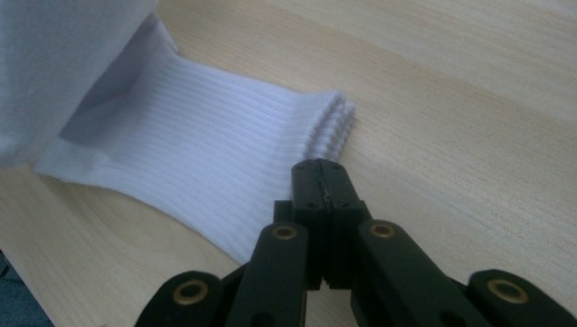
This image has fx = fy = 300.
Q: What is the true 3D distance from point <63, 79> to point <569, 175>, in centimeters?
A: 18.6 centimeters.
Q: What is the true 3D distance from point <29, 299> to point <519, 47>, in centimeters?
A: 32.0 centimeters.
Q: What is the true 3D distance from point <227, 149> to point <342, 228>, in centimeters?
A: 7.9 centimeters.
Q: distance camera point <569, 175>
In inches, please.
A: 4.0 inches.
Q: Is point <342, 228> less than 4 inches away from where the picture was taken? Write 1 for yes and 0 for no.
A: 1
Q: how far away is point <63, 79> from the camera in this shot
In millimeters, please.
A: 111 millimeters.
